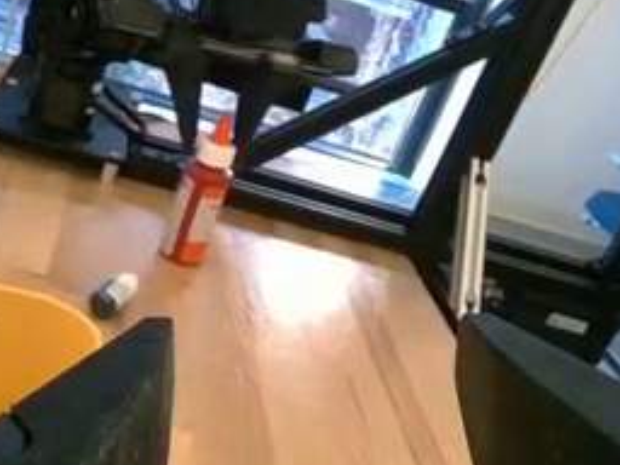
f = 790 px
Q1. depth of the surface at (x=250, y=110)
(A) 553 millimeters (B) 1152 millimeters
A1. (A)

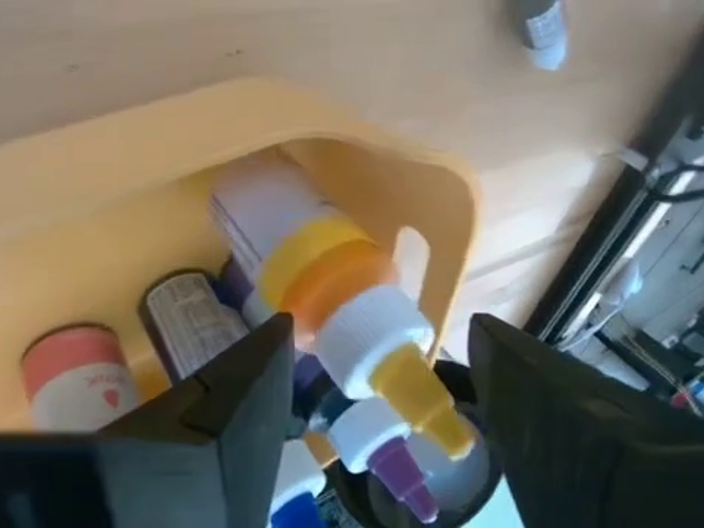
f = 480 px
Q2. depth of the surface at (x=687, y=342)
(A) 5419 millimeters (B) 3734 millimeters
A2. (B)

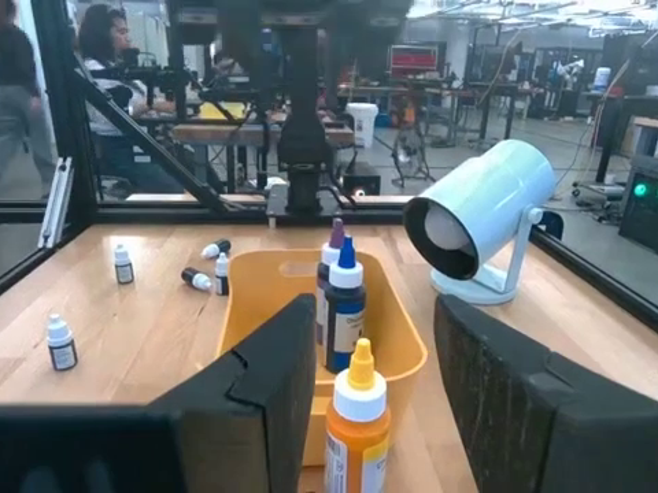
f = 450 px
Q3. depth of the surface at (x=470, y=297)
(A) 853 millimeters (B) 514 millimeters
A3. (B)

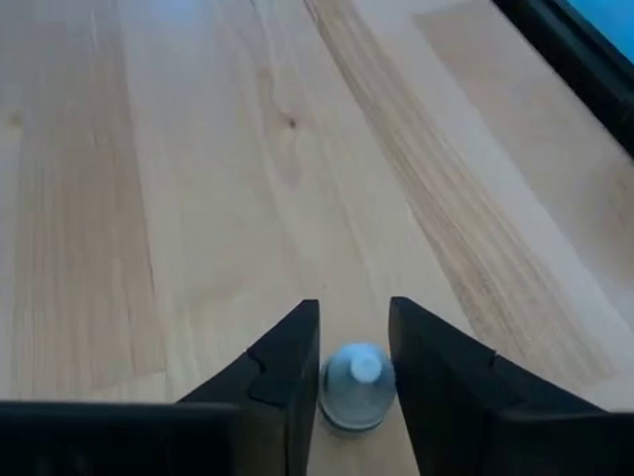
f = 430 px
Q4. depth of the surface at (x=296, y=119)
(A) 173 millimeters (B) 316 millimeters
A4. (A)

